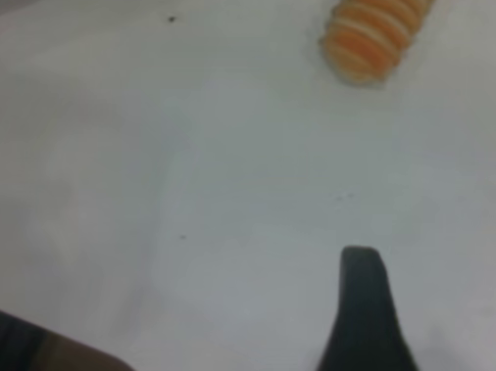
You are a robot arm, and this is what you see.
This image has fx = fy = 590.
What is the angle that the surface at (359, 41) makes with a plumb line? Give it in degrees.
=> 76°.
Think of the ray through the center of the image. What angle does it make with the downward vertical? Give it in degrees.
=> 16°.
